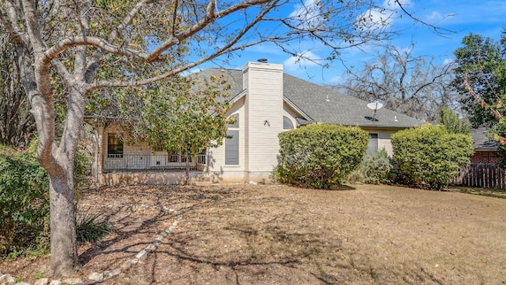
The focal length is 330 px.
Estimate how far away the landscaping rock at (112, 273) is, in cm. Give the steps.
Opposite edges: (103, 275), (120, 271)
Physical size ≈ 25.4 cm
Size in the image = √((120 - 103)² + (275 - 271)²) = 17 px
Depth = focal length · physical size / size in the image = 330 · 25.4 / 17 = 493.1 cm
